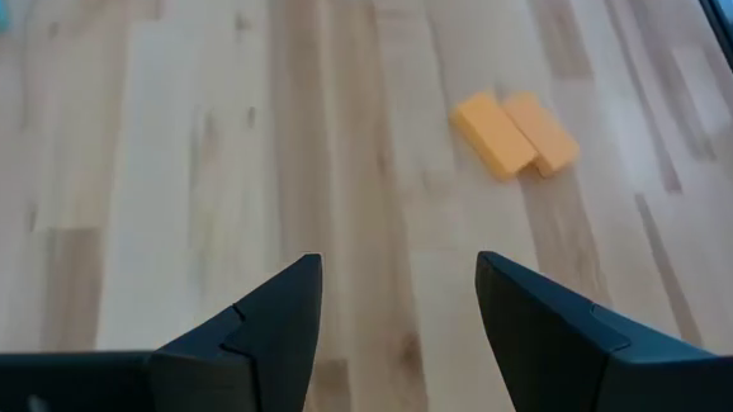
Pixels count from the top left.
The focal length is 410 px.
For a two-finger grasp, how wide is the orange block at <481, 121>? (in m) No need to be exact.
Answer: 0.03 m.
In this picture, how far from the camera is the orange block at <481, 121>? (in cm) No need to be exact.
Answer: 28 cm.
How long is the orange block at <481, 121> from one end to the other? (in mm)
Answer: 59 mm.
